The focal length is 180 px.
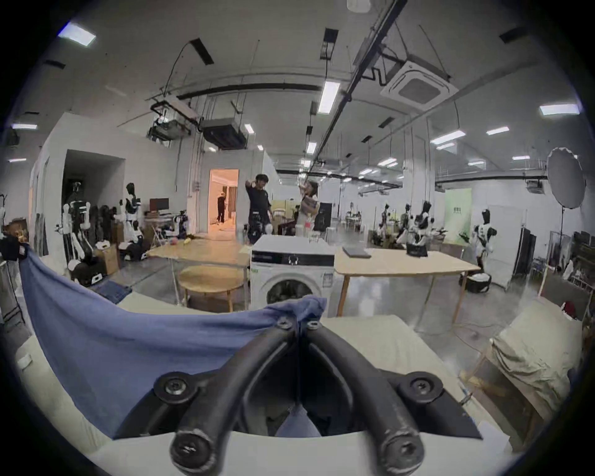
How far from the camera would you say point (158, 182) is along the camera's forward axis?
167.08 inches

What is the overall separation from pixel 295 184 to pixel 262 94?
4.40m

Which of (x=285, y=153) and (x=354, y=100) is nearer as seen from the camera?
(x=354, y=100)

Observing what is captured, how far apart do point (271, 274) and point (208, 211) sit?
575.4 cm

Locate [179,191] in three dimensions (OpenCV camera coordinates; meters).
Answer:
(-3.934, -1.551, 4.917)

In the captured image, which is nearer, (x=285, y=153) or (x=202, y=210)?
(x=202, y=210)

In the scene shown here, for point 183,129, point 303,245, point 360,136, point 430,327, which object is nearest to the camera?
point 303,245

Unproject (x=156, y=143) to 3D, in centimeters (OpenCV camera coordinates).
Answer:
(-440.7, -295.6, 384.0)

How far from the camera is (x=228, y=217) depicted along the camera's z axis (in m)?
6.62

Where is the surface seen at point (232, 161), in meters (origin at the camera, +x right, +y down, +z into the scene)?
(-2.299, -2.703, 5.621)

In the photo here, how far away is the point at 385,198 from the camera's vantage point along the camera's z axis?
6.90m

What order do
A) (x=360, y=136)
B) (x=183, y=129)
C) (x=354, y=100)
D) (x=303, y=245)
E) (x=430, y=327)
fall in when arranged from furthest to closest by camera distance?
1. (x=360, y=136)
2. (x=354, y=100)
3. (x=183, y=129)
4. (x=430, y=327)
5. (x=303, y=245)

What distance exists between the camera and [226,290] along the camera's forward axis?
1378 mm

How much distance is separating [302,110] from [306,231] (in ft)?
22.16

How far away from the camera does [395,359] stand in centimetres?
54.5

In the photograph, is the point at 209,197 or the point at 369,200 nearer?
the point at 209,197

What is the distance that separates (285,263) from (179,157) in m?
6.05

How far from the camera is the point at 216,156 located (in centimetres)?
552.9

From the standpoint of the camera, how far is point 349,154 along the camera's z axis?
836.1 cm

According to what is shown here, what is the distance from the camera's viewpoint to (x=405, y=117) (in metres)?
5.00

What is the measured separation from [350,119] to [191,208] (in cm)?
731.3

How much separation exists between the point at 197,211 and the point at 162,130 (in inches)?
122.65

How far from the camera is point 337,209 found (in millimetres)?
7794
